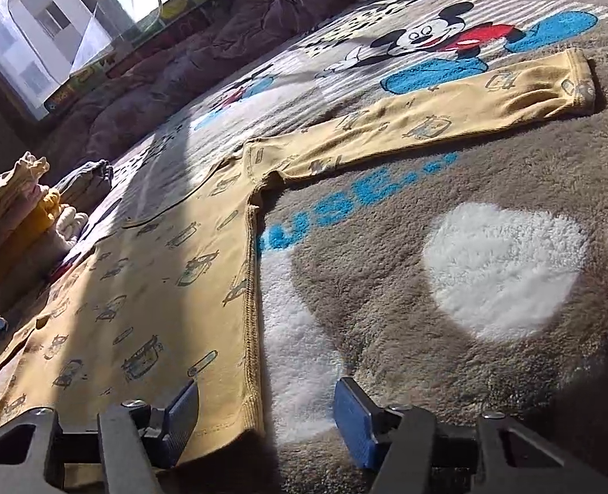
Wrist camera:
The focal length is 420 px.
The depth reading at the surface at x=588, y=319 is 11.6 cm.
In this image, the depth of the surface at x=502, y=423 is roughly 8.1 cm.
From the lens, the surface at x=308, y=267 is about 22.1 cm away.
